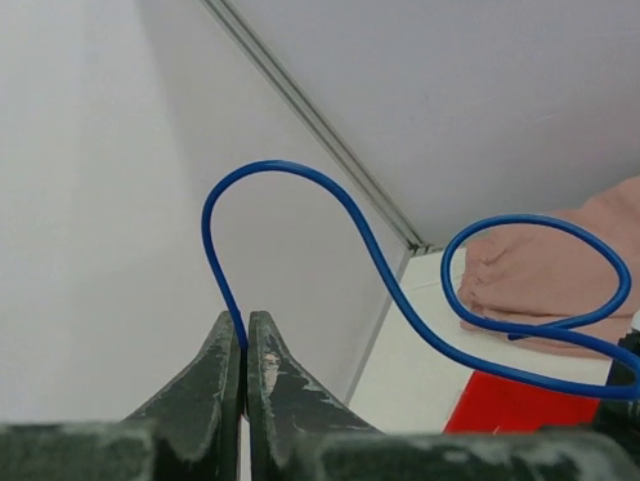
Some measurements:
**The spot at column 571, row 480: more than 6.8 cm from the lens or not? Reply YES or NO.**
NO.

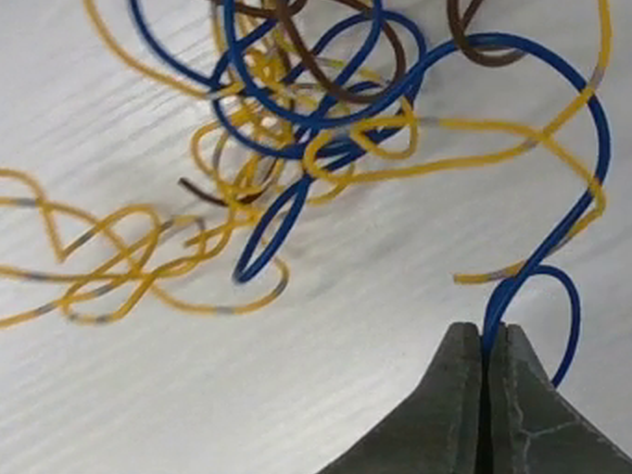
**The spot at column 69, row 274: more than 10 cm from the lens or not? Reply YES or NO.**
YES.

